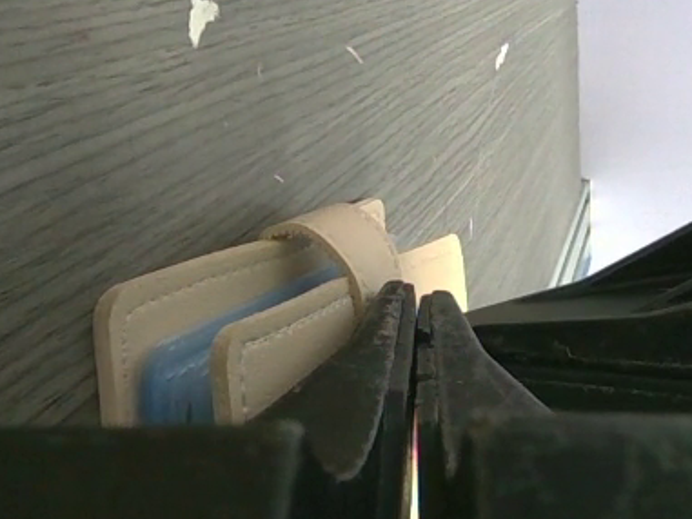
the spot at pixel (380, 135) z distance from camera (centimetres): 21
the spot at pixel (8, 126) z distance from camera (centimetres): 10
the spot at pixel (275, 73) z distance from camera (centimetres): 15
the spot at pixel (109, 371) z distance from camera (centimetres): 11
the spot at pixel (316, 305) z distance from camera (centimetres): 13
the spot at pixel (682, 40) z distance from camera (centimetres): 58
